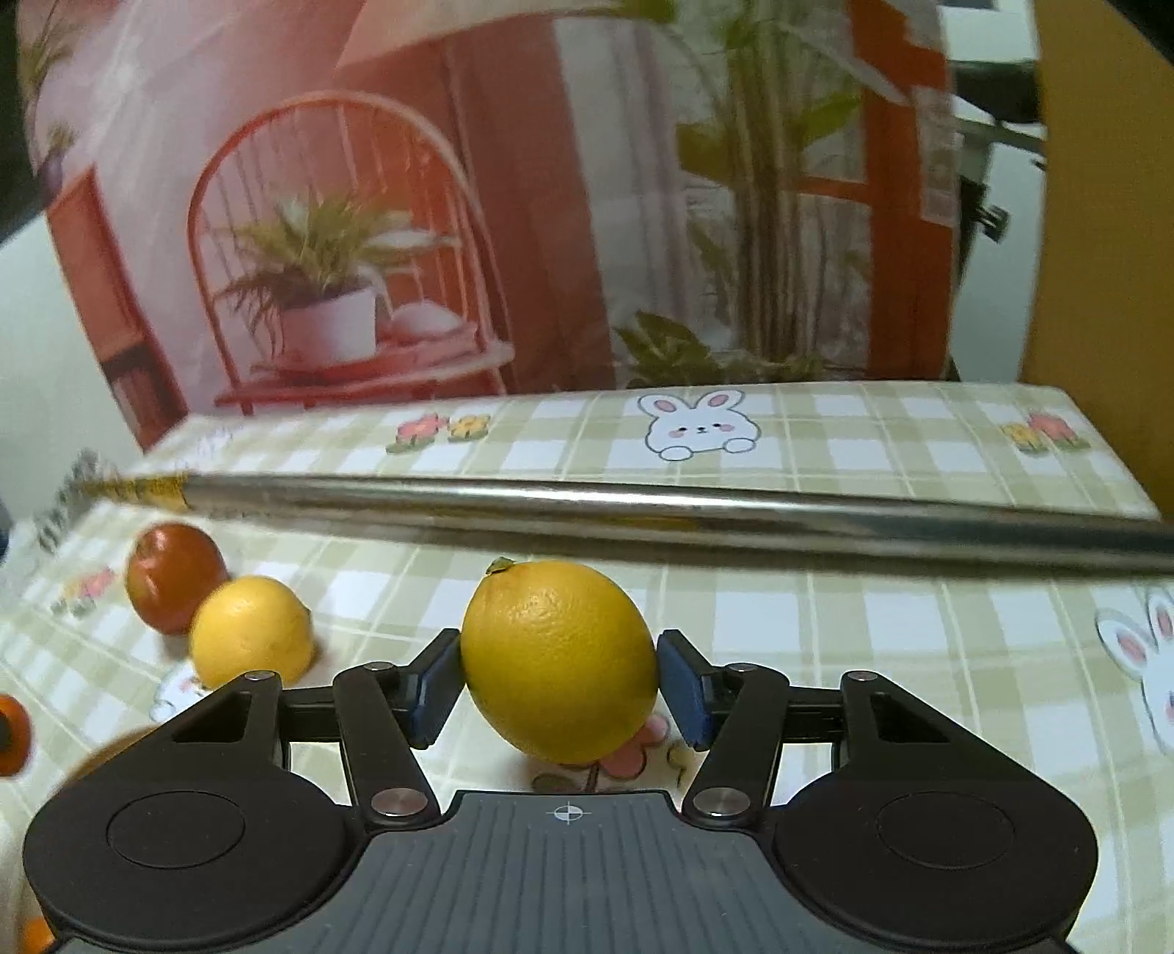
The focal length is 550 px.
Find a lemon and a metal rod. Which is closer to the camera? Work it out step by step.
Lemon: pixel (556, 647), depth ~ 11.2 cm
Metal rod: pixel (886, 528), depth ~ 20.7 cm
Compare the depths: 11.2 < 20.7
Answer: lemon
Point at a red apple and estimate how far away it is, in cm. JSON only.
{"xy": [177, 564], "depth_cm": 24.6}
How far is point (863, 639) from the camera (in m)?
0.193
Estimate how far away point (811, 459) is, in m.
0.288
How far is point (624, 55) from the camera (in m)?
0.369
